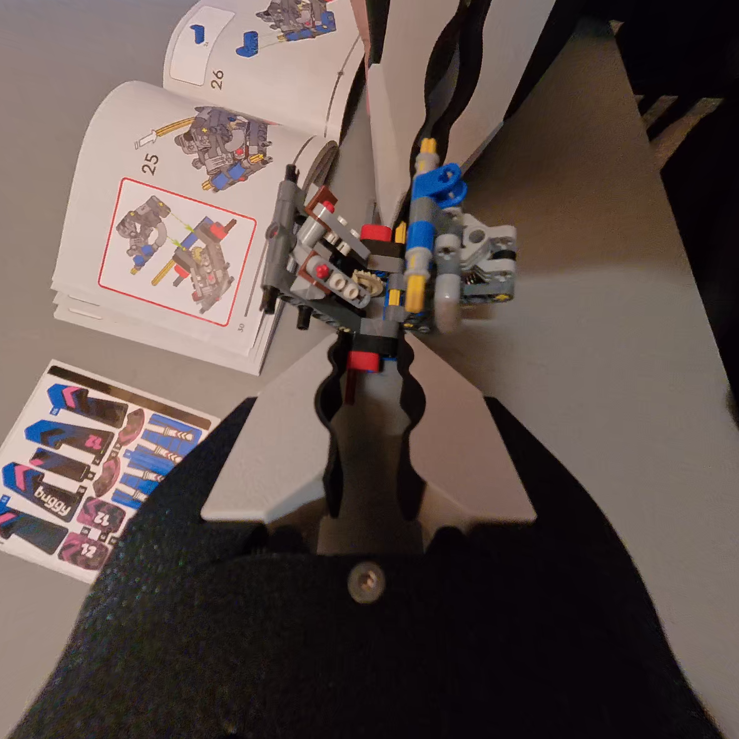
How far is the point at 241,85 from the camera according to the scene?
17.1 centimetres

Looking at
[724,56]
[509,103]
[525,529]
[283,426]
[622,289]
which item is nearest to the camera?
[525,529]

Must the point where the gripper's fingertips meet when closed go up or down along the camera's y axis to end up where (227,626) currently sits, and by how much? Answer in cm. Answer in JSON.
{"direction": "down", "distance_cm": 5.2}

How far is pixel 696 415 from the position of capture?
0.502 ft

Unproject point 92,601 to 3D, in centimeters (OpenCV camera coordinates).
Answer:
(-4.6, 3.8, 5.1)

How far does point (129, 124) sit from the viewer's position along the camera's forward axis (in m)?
0.146

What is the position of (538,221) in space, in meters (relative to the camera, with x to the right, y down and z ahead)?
(0.094, -0.082, 0.172)

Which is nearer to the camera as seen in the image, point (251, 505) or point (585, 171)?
point (251, 505)

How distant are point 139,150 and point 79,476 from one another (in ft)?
0.497

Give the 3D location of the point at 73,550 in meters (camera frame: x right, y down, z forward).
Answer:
(-0.125, 0.077, 0.131)

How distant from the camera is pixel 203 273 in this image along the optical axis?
0.147m

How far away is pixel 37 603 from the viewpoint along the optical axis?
0.416 feet

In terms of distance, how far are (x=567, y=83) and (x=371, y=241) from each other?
17.4cm

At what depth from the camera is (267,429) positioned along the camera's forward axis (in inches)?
3.30

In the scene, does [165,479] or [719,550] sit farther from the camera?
[719,550]

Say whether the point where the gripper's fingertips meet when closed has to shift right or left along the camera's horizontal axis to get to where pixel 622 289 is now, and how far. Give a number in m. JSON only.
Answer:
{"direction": "right", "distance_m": 0.135}

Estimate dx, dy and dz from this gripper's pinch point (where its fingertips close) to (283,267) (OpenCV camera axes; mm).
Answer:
(-29, -20, -48)

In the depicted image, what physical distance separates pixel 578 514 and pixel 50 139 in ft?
0.945

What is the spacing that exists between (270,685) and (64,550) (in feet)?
0.499

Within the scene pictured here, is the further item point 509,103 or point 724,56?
point 724,56

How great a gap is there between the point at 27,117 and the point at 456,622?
11.68 inches

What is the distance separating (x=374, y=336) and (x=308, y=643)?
0.109 metres

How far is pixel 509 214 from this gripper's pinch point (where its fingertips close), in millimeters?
108

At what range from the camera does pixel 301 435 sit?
0.082 metres

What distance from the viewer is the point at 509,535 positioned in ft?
0.198

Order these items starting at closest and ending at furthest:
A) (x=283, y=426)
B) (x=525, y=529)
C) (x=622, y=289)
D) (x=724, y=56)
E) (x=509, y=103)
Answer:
(x=525, y=529) < (x=283, y=426) < (x=509, y=103) < (x=622, y=289) < (x=724, y=56)

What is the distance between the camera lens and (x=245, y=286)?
147 millimetres
